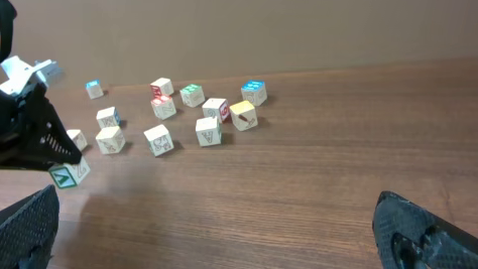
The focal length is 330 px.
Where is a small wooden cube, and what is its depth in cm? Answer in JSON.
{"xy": [243, 109], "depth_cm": 47.1}
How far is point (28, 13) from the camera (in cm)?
74.6
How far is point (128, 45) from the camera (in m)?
0.71
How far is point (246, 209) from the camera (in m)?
0.34
